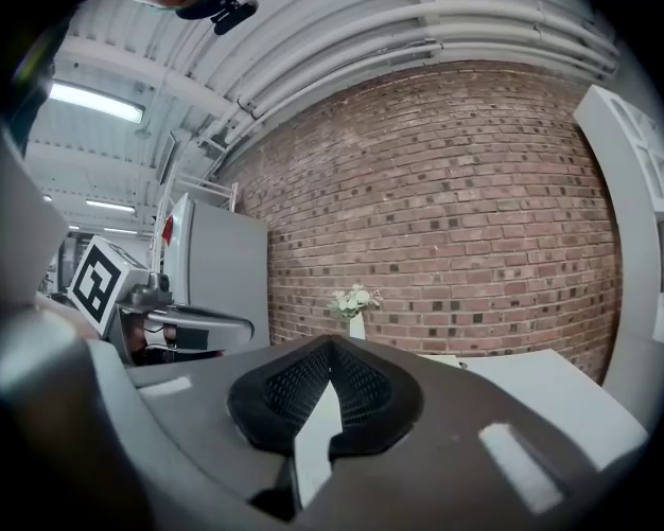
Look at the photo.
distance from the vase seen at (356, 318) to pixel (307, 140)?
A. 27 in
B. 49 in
B
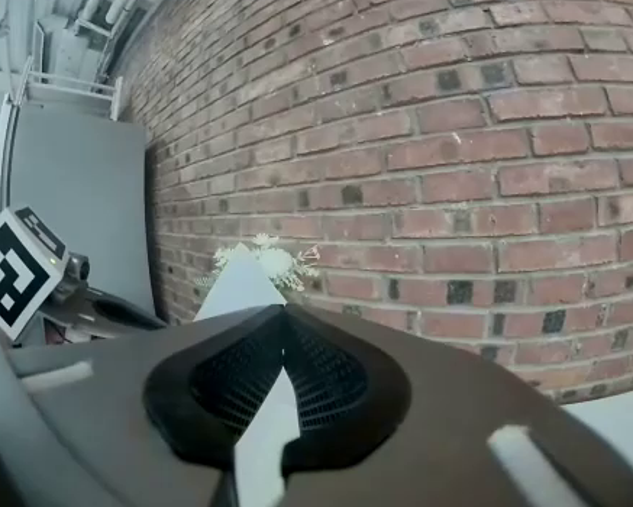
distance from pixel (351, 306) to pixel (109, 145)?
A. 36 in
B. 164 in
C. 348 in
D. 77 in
A
